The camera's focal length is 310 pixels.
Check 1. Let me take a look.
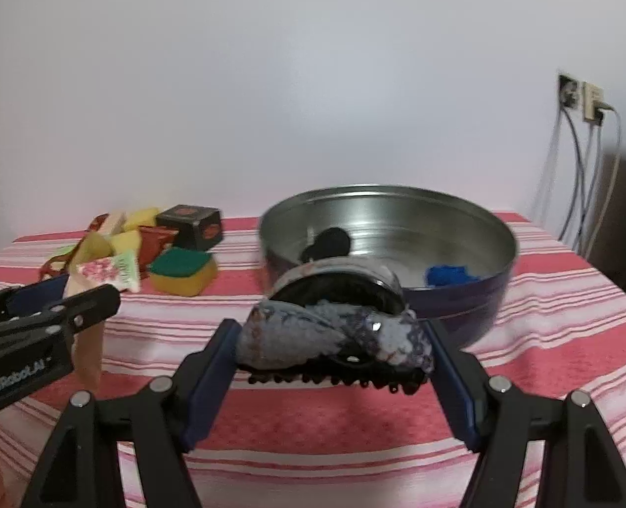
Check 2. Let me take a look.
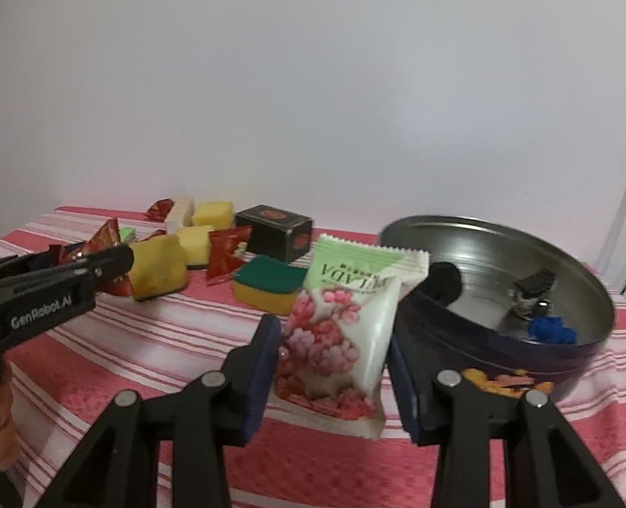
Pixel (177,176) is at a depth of 17.6 in.
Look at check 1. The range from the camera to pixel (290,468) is 5.7 in.
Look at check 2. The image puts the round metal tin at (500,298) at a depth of 12.3 in.
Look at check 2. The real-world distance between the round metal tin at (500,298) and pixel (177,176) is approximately 19.7 in.
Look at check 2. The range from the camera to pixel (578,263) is 10.3 in.
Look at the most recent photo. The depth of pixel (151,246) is 10.5 in.
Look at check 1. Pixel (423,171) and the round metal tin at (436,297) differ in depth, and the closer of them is the round metal tin at (436,297).
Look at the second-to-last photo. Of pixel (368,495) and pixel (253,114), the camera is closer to pixel (368,495).
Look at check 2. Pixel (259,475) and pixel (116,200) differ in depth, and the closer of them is pixel (259,475).
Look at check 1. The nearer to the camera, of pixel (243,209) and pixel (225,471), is pixel (225,471).
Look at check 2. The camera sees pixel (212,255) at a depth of 12.7 in.
